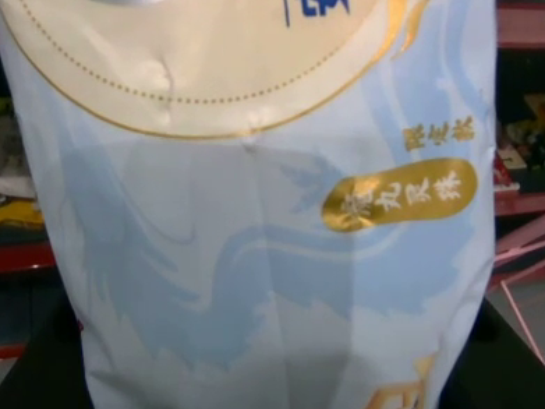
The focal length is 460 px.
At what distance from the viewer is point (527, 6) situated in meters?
0.46

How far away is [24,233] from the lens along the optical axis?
649 mm

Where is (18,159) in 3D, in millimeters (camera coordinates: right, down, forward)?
(-381, -67, 650)

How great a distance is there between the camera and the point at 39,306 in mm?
974

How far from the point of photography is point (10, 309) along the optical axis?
0.96 m

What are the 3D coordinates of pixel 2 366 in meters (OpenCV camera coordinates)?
(-0.598, 0.358, 0.939)

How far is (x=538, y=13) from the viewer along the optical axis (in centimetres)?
46.8

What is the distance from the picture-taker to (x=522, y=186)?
93.2cm

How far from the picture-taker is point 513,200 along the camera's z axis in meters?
0.92

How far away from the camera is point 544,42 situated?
48.9 centimetres

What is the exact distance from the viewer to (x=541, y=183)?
3.115 feet

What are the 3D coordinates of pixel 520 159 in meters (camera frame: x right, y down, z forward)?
(0.483, -0.087, 0.964)
